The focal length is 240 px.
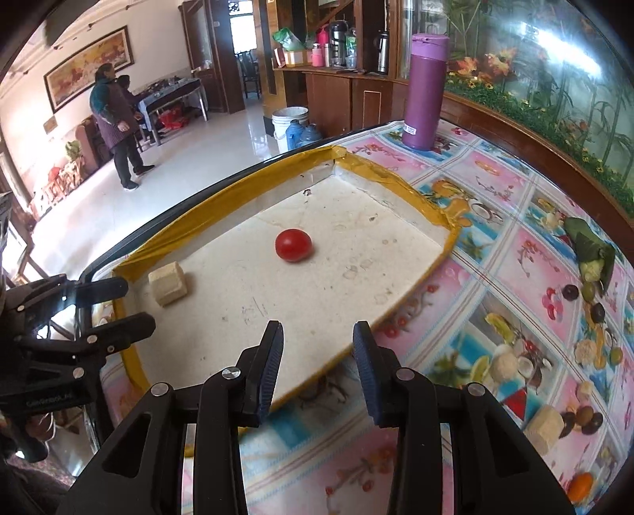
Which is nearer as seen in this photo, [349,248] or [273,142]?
[349,248]

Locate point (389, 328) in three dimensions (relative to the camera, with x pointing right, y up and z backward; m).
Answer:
(0.059, -0.051, -0.185)

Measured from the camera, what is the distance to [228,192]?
232 millimetres

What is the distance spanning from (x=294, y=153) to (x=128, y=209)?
6.950 feet

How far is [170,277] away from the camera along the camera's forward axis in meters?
0.190

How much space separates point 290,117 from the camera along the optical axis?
1559mm

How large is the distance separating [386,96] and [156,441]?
1542mm

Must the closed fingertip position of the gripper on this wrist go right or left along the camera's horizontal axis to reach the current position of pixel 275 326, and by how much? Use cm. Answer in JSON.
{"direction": "left", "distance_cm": 2.0}

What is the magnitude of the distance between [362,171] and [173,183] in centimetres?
214.5

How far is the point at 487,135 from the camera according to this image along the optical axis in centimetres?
83.2

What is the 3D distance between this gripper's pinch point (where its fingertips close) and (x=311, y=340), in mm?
55

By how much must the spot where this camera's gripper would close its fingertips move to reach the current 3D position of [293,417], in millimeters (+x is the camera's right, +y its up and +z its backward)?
(-16, -70, -16)

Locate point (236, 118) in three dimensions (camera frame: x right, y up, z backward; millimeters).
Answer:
(-1069, 1995, -2779)

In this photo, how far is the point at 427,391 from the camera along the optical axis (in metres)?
0.066

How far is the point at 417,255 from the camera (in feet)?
0.730

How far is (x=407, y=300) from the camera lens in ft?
0.650

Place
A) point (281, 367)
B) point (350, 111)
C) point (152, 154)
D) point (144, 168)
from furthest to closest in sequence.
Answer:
point (152, 154) → point (144, 168) → point (350, 111) → point (281, 367)

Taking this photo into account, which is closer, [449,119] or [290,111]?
[449,119]

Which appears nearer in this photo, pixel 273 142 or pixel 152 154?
pixel 273 142

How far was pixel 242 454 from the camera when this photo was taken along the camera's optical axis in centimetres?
12.7

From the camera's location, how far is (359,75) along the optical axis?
106.4 cm

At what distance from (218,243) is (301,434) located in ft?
0.656

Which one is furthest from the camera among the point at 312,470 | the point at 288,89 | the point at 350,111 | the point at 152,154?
the point at 152,154

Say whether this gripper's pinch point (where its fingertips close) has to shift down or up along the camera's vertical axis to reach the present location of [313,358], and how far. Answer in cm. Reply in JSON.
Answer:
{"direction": "down", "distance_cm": 3.3}

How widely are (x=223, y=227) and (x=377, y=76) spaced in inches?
55.13

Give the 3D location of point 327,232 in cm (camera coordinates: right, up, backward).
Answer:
(1.3, 3.3, -24.7)

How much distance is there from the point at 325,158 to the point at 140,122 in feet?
11.998
